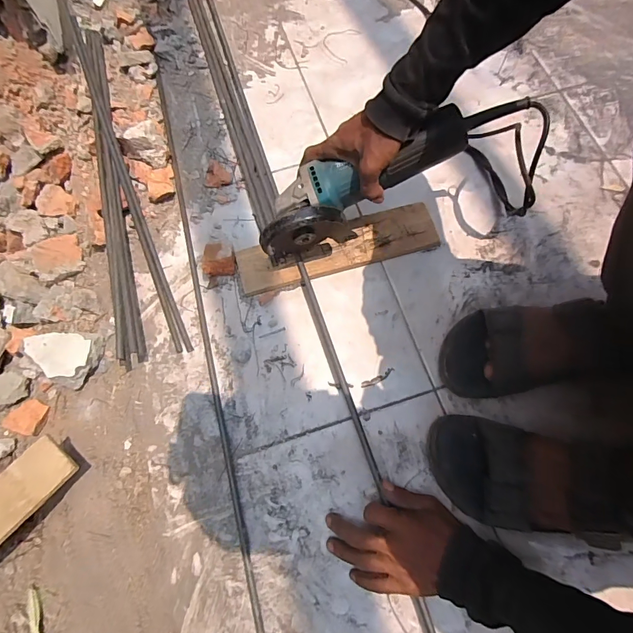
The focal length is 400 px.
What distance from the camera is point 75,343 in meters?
0.526

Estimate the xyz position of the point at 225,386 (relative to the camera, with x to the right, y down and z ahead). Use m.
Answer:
(-0.119, 0.091, 0.523)

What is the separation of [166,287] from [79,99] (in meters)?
0.362

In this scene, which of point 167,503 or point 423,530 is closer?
point 423,530

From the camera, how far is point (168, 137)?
0.654m

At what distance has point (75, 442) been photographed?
1.691 ft

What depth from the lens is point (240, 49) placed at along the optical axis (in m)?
0.715

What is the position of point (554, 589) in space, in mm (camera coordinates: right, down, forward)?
(216, 247, 361)

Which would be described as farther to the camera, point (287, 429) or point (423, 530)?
point (287, 429)

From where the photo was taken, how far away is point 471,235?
58.2 centimetres

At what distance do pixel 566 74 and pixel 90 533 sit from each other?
98.5 centimetres

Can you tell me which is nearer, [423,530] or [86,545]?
[423,530]

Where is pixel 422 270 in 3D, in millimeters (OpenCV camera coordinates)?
(151, -65, 564)

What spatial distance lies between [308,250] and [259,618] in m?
0.446

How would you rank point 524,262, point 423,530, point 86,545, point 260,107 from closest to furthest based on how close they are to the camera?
point 423,530, point 86,545, point 524,262, point 260,107

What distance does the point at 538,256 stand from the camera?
22.26 inches

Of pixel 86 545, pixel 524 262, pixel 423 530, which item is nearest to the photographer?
pixel 423 530

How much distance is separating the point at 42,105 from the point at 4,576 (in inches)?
26.68

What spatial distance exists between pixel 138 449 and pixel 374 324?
0.343m

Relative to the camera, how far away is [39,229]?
60.2 centimetres

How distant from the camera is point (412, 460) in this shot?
0.486 metres

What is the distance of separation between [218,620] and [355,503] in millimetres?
193

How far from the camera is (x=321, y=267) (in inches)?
22.10
